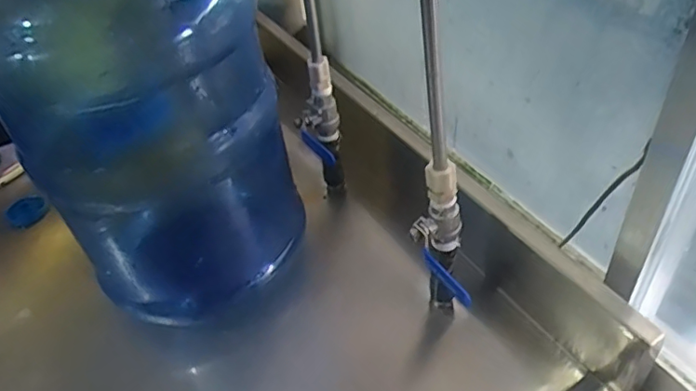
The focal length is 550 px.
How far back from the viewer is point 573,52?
1.687ft

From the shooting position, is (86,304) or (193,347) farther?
(86,304)

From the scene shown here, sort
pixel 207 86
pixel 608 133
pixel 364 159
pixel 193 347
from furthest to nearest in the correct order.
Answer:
1. pixel 364 159
2. pixel 193 347
3. pixel 608 133
4. pixel 207 86

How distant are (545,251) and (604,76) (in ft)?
0.575

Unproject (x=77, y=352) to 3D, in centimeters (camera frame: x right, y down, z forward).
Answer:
(-30.9, 17.9, 63.3)

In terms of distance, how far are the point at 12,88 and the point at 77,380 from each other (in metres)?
0.326

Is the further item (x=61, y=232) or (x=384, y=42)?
(x=384, y=42)

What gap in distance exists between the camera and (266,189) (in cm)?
57.8

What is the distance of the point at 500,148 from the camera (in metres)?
0.680

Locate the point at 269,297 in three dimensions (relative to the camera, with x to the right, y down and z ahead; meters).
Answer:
(-0.089, 0.115, 0.627)

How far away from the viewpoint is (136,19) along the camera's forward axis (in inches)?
20.29

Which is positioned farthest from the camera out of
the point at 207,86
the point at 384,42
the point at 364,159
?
the point at 384,42

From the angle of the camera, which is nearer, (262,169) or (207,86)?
(207,86)

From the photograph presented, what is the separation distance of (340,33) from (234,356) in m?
0.559

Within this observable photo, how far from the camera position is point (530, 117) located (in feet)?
1.992

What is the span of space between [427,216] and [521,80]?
0.190 meters

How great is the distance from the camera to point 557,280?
1.890 ft

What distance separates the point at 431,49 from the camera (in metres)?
0.420

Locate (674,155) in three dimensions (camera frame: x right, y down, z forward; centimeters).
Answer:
(24.0, -2.9, 40.9)

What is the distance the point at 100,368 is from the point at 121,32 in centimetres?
36.0

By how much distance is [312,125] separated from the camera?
2.289 feet

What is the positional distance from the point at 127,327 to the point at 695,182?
58.1 centimetres

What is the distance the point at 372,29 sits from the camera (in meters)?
0.871
